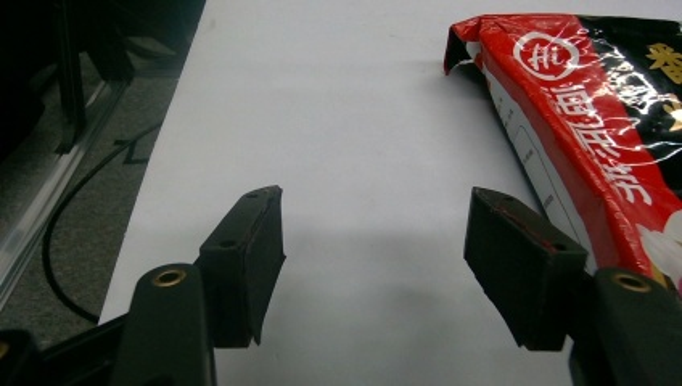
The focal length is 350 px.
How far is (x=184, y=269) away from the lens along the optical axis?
0.071 metres

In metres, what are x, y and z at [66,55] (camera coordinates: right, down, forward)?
(-0.735, -0.369, 0.926)

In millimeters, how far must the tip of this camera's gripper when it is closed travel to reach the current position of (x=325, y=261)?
24

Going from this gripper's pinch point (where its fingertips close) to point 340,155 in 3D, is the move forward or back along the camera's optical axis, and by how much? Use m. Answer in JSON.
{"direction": "forward", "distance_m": 0.040}

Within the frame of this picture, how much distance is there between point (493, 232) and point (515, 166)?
0.288ft

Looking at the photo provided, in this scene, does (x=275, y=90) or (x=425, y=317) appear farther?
(x=275, y=90)

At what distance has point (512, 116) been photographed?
14.6cm

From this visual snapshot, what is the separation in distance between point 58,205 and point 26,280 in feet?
0.658

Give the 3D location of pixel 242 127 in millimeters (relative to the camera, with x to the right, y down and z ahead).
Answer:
(-46, -30, 162)

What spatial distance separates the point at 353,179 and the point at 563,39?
11.2cm

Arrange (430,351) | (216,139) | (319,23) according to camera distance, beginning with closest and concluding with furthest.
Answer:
(430,351) < (216,139) < (319,23)

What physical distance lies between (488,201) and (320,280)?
0.062 meters

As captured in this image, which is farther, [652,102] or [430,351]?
[652,102]

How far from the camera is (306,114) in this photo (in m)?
0.168

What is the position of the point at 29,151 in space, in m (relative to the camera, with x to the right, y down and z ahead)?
(-0.867, -0.116, 0.964)

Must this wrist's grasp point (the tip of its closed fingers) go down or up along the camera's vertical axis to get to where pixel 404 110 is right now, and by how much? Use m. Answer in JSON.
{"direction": "up", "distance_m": 0.049}

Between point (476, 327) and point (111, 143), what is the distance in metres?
1.138

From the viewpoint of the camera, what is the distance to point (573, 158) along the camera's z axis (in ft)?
0.373

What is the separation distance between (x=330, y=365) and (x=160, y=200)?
0.295 feet

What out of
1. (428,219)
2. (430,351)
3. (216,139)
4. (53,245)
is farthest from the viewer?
(53,245)

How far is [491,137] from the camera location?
162mm

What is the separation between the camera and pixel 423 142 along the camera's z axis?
159 mm

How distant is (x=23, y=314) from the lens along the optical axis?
0.712m

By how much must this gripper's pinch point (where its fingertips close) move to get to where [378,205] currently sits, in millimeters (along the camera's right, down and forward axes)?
(5, -3, 24)

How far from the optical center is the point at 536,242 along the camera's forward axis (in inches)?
2.56

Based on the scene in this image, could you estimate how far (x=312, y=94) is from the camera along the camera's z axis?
178 millimetres

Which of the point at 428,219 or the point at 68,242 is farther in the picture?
the point at 68,242
